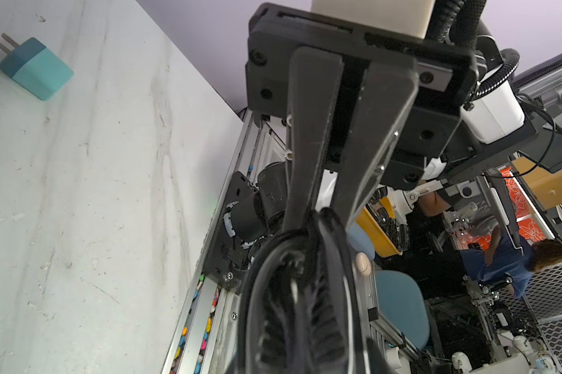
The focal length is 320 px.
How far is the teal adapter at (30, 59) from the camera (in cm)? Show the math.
Actual span: about 4.4 cm
Edge pixels: (13, 80), (43, 45)
Span in pixels = sqrt((43 - 13)^2 + (80 - 45)^2) = 46 px
Depth = focal length * actual span / span in pixels = 320 * 4.4 / 46 = 30.6 cm
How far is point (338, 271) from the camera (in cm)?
8.0
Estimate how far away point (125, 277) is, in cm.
33.5
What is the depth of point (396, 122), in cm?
11.9
